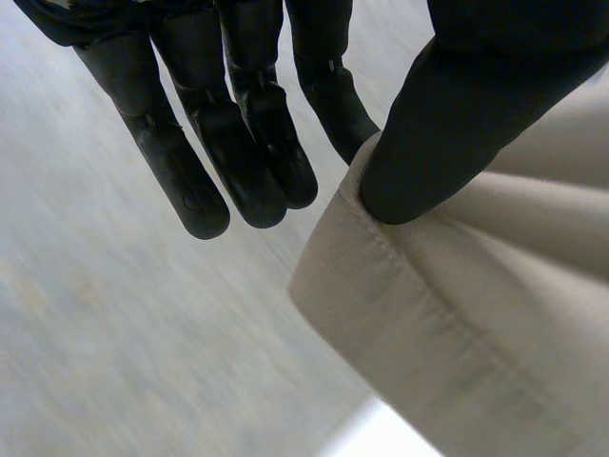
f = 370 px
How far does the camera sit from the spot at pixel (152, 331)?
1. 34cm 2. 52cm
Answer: 2.
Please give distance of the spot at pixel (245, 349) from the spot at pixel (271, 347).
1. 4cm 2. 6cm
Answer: 1.
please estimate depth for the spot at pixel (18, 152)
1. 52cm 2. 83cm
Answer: 1.
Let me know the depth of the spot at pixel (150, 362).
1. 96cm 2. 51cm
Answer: 2.
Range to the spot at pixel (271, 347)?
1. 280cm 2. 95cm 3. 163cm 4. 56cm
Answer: 4.
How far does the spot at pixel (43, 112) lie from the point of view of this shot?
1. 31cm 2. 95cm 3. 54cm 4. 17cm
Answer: 3.
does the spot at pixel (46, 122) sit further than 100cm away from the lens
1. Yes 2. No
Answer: 2.
